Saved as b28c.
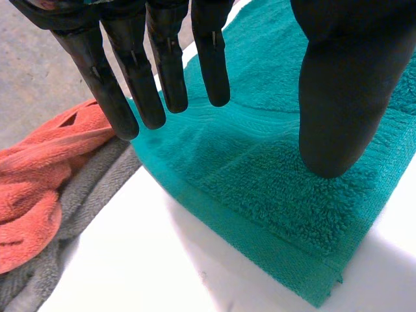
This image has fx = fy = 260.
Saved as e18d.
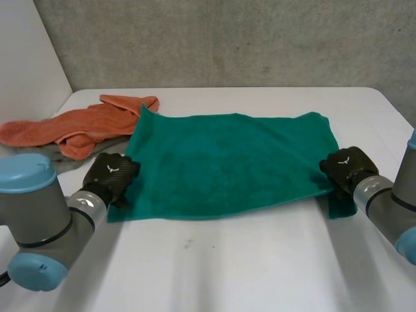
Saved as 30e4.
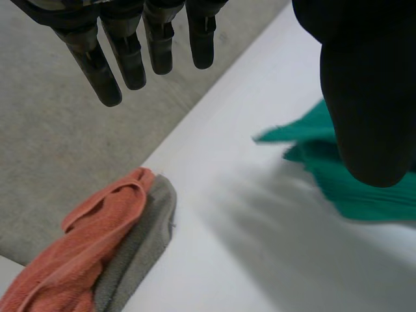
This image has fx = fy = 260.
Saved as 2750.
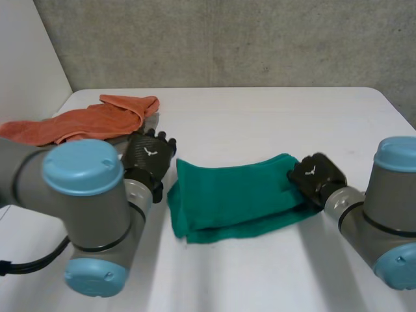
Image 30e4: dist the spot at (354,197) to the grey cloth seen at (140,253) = 0.25 m
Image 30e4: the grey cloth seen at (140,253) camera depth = 0.32 m
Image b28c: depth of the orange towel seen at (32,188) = 0.22 m
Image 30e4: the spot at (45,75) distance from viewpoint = 0.56 m
